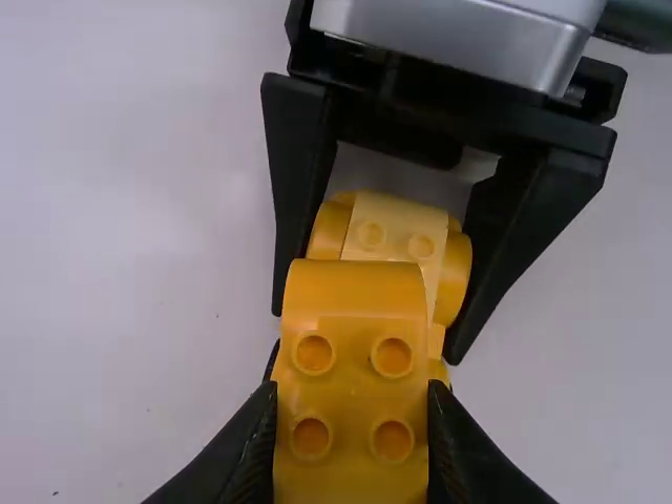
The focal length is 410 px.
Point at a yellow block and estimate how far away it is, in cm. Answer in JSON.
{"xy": [351, 372], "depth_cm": 8.7}
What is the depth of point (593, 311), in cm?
16.7
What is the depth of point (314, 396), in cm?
8.6
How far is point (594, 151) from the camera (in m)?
0.115
